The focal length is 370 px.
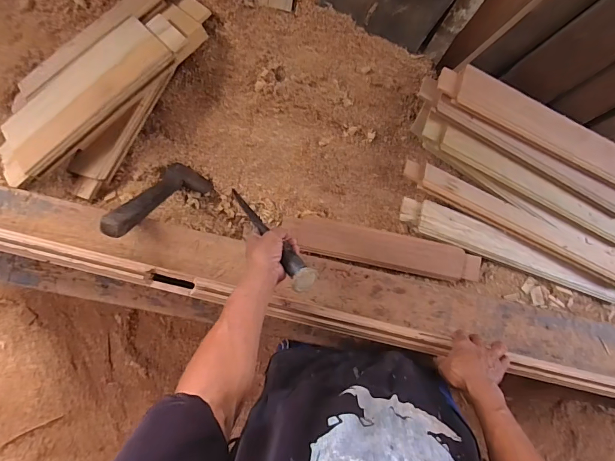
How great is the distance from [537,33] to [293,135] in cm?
61.3

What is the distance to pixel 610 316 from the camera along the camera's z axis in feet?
3.24

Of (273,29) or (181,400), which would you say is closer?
(181,400)

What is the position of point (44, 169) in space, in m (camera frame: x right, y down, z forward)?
(-0.574, -0.134, 0.858)

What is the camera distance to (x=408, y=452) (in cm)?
32.3

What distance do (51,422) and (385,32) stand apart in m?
1.60

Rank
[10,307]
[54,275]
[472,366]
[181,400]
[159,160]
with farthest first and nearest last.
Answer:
[10,307]
[159,160]
[54,275]
[472,366]
[181,400]

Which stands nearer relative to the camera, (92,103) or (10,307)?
(92,103)

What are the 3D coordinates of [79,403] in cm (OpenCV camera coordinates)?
(-76.5, 58.7, 131.4)

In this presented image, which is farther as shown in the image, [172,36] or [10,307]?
[10,307]

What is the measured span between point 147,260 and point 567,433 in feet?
5.01

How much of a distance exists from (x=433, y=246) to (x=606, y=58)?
568mm

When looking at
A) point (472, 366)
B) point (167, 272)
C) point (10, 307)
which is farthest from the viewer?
point (10, 307)

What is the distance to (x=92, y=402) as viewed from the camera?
1.31m

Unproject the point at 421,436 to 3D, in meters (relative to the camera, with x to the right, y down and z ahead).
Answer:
(0.114, 0.204, 0.361)

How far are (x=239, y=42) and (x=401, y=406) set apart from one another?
35.55 inches

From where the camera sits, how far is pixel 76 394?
1318mm

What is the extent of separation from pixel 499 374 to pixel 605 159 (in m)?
0.70

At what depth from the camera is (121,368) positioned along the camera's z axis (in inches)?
52.14

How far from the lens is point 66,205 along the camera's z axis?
0.76 meters

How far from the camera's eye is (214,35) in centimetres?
95.7

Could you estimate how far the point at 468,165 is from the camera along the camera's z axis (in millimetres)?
953

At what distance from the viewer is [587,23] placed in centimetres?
74.7
